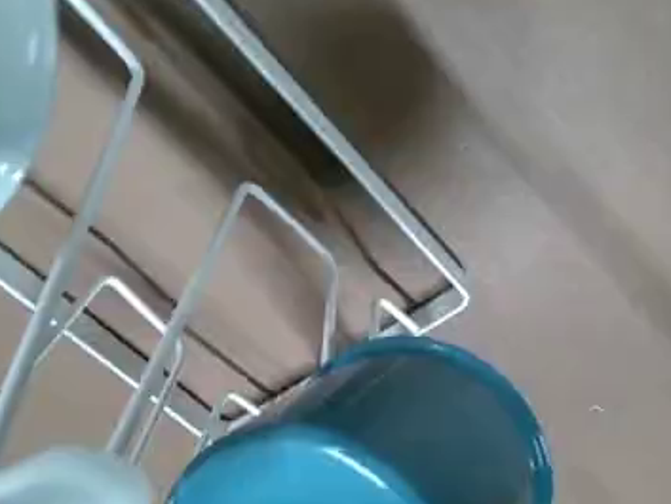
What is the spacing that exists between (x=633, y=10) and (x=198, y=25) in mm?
132

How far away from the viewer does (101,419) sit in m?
0.326

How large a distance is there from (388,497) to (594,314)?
0.606ft

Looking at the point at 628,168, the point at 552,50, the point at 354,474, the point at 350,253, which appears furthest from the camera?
the point at 350,253

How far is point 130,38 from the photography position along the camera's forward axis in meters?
0.236

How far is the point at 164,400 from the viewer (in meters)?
0.308

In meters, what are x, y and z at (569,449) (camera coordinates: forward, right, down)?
(0.329, 0.108, 0.092)

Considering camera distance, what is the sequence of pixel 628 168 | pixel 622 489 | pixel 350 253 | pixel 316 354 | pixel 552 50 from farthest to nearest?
pixel 622 489 > pixel 316 354 > pixel 350 253 > pixel 628 168 > pixel 552 50

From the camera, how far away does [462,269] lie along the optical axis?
0.906 ft

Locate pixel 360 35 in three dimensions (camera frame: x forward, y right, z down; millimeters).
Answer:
(230, 8, -66)

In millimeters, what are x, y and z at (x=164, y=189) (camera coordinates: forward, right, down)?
(265, -58, -21)

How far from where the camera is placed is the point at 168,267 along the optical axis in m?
0.282

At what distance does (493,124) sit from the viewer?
24.3 cm

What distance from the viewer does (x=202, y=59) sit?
0.238 m

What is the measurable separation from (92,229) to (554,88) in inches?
6.62

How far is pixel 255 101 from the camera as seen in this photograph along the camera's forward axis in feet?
0.801

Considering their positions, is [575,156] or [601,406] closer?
[575,156]

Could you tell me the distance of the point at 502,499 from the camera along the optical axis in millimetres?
148

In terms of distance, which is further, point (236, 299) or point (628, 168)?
point (236, 299)

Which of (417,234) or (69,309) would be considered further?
(69,309)

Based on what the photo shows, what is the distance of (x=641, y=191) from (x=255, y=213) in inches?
5.40

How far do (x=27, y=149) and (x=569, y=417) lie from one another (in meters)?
0.262

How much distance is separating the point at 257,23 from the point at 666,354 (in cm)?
20.6
